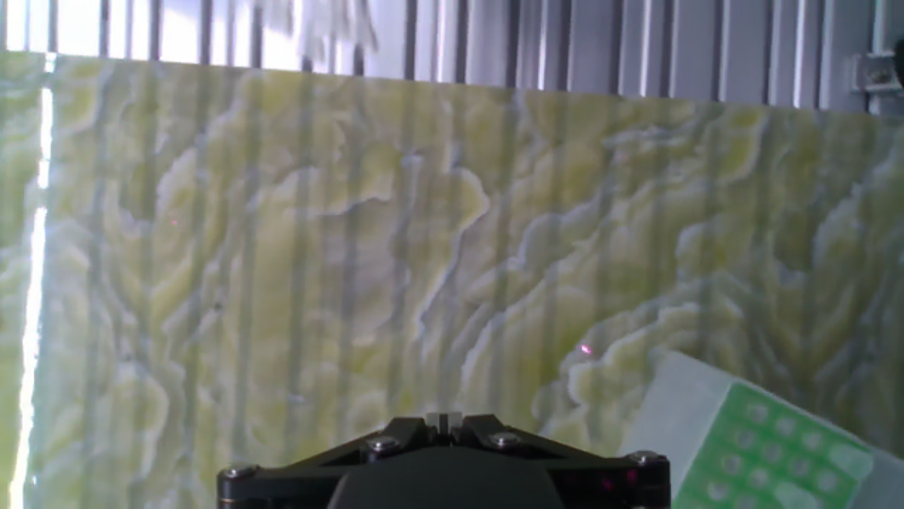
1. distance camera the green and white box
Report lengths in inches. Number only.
14.5
